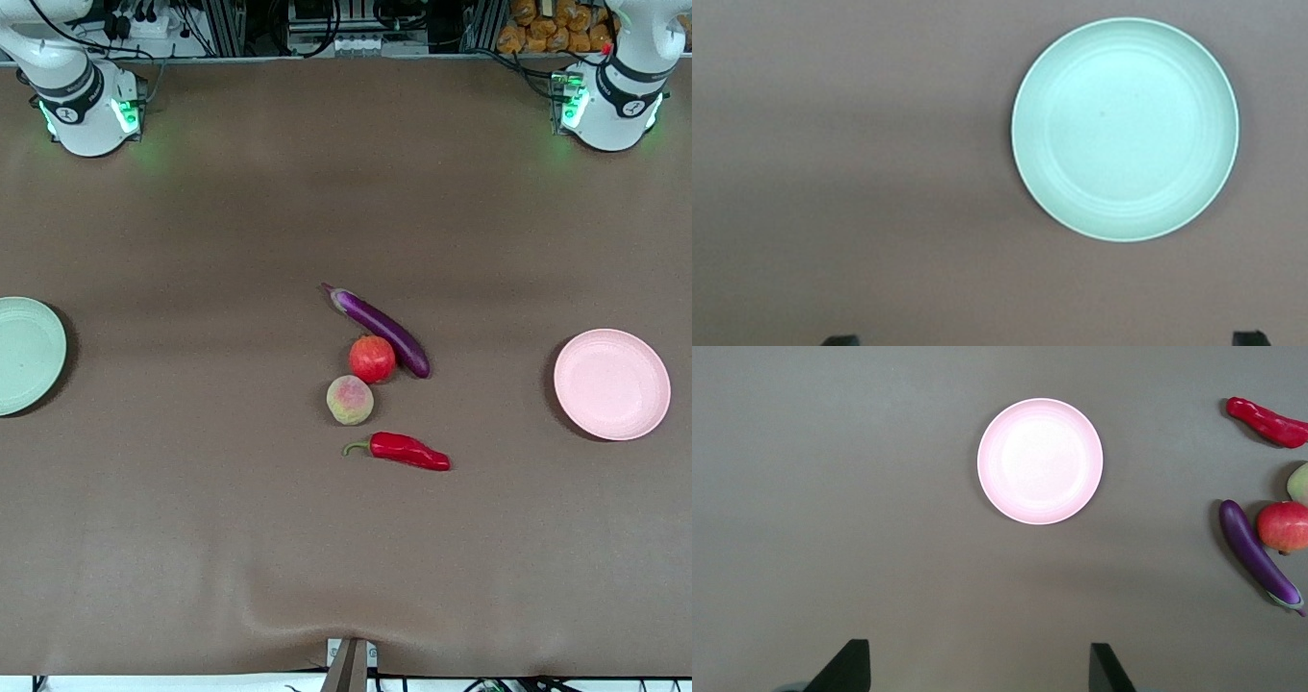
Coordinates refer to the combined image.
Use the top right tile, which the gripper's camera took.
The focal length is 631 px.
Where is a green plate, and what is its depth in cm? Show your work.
Position in the image: (1124, 129)
Edges: (1011, 129), (1238, 129)
Apparent size = 1238 - 1011 = 227 px
Real size ≈ 22.5 cm
Depth = focal length * real size / apparent size = 631 * 22.5 / 227 = 62.5 cm
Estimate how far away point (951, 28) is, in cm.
62.8
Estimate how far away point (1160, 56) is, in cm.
62.8
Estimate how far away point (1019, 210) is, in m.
0.654
